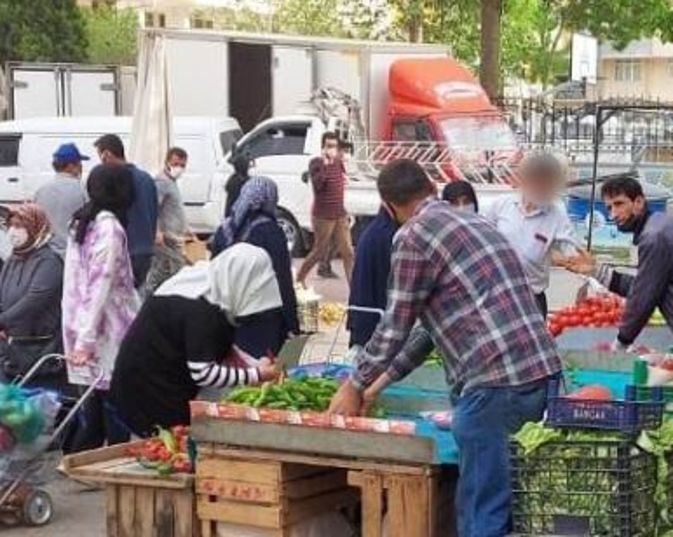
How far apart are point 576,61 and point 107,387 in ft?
86.9

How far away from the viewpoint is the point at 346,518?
23.9 ft

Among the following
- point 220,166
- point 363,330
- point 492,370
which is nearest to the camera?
point 492,370

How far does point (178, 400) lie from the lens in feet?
26.6

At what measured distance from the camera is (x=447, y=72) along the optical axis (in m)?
27.7

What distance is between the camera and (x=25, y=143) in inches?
962

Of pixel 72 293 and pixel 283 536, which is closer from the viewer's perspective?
pixel 283 536

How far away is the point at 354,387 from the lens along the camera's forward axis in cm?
669

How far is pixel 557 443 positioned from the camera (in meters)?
5.92

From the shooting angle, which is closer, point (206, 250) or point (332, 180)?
point (206, 250)

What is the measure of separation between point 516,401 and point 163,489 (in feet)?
6.00

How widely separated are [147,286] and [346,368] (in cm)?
476

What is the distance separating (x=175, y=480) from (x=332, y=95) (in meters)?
20.5

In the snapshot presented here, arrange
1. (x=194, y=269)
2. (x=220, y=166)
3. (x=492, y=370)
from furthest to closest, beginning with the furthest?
1. (x=220, y=166)
2. (x=194, y=269)
3. (x=492, y=370)

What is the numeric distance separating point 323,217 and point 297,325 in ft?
34.4

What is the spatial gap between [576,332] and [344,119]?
1743cm

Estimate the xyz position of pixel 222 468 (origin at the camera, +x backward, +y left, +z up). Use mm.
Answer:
(-6998, 508, -889)

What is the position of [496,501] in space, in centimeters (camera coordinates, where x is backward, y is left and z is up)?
(-630, -64, -94)

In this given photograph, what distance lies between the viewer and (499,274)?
641 cm

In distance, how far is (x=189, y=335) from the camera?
26.0 feet

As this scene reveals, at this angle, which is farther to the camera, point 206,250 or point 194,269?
point 206,250

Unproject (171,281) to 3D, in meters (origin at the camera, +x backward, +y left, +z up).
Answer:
(-8.14, 0.85, -0.07)

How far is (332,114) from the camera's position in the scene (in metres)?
26.9
